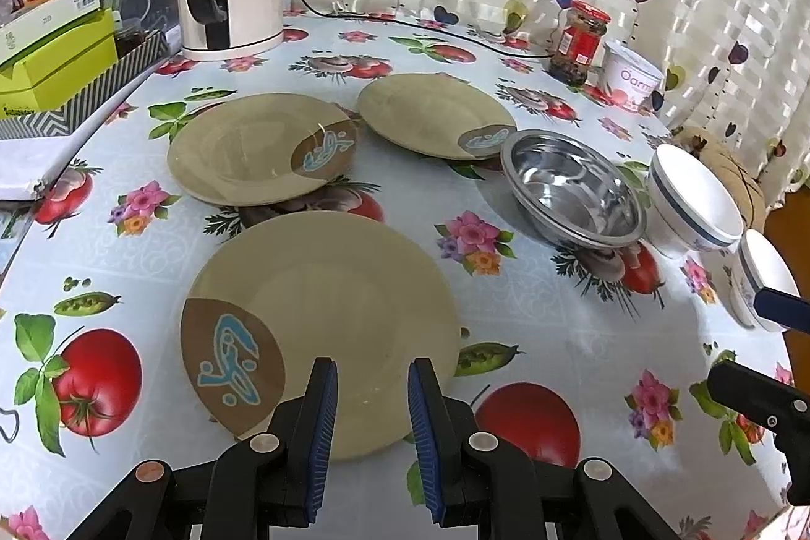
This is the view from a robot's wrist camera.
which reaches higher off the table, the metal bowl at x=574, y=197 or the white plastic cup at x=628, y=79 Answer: The white plastic cup.
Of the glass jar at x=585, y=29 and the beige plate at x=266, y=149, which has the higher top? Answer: The glass jar.
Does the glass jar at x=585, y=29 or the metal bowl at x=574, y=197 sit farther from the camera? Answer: The glass jar.
